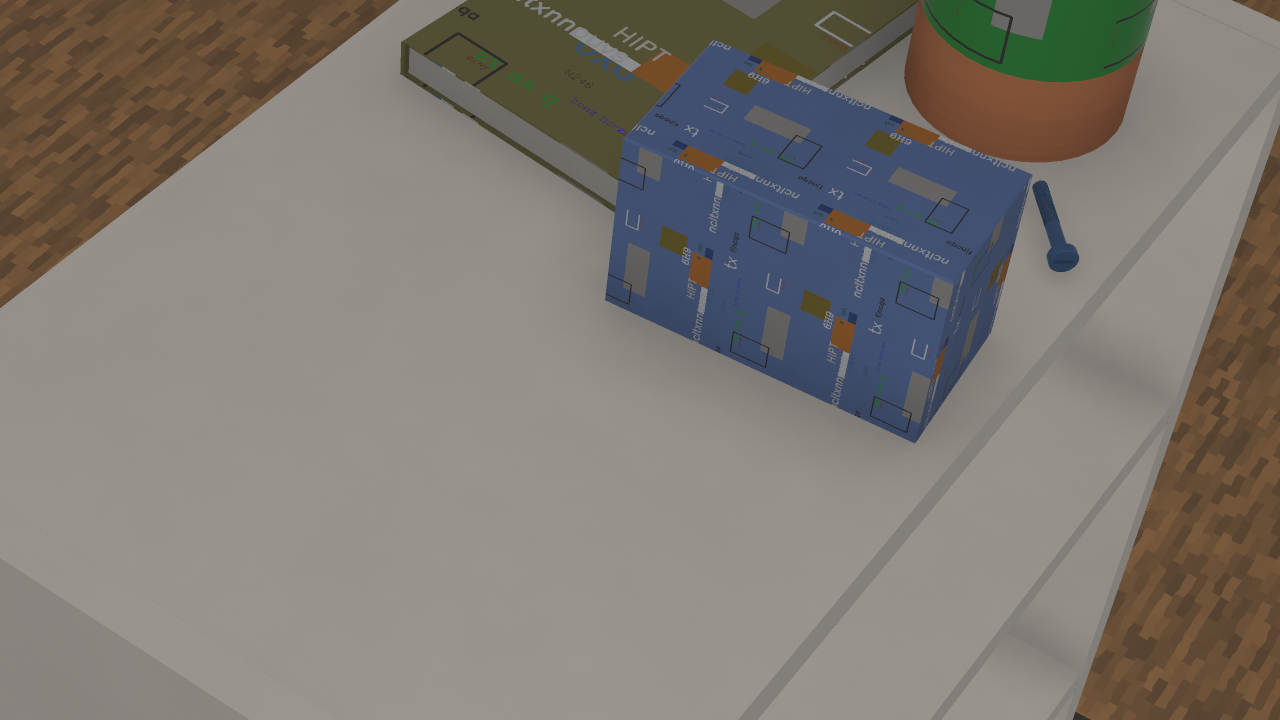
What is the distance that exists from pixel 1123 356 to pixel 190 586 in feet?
1.763

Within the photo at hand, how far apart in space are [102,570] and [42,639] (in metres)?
0.036

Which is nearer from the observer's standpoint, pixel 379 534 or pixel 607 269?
pixel 379 534

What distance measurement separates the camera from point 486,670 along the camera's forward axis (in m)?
0.815

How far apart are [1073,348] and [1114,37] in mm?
286

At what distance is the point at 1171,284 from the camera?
117.4 centimetres

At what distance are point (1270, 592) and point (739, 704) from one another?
6.287 feet

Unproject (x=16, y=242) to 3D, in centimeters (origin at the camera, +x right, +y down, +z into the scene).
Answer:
(-66.6, -12.6, 281.5)

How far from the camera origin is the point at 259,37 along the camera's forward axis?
10.130ft

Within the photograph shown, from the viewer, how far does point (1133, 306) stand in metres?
1.194

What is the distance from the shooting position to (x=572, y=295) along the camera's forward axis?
93.3 centimetres

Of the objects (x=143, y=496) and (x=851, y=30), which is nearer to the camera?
(x=143, y=496)

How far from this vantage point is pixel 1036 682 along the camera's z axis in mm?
1354

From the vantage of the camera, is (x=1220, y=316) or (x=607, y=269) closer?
(x=607, y=269)

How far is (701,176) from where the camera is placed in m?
0.870

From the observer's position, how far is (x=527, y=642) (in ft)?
2.704

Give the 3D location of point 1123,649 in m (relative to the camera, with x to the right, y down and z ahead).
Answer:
(0.470, 0.282, 2.563)
